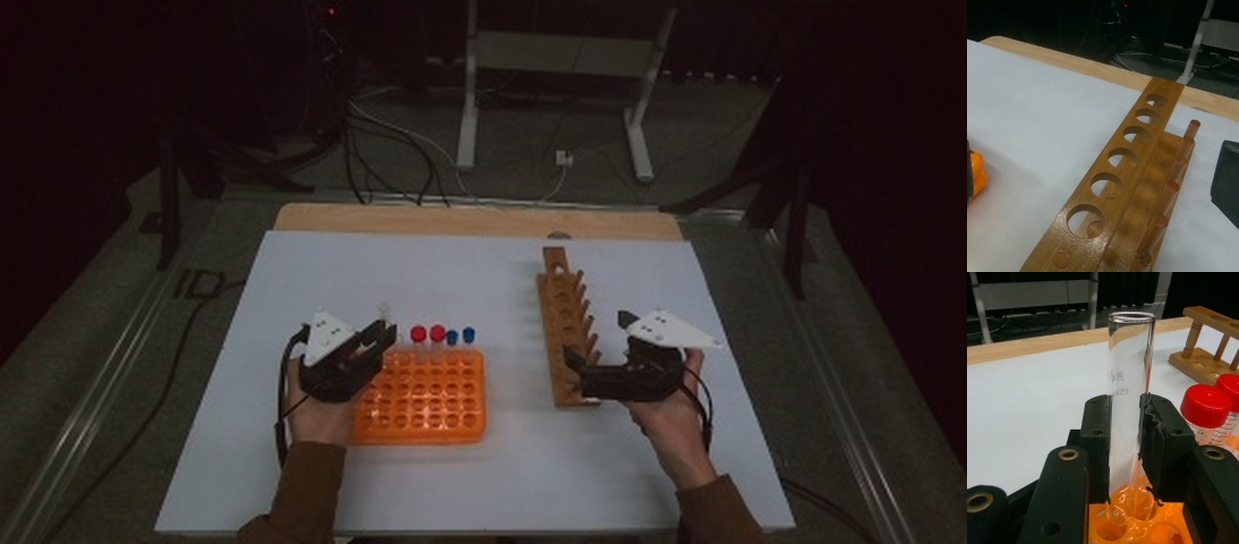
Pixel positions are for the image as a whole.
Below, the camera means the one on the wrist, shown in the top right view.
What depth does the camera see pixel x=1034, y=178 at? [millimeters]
About 271 mm.

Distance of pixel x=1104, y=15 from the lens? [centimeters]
About 170.9 cm.

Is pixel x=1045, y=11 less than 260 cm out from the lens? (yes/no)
Yes.

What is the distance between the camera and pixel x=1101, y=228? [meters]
About 0.221 m.

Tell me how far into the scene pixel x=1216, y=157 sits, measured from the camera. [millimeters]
About 324 mm.

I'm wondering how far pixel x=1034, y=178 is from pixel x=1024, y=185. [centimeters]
About 1.4 cm.

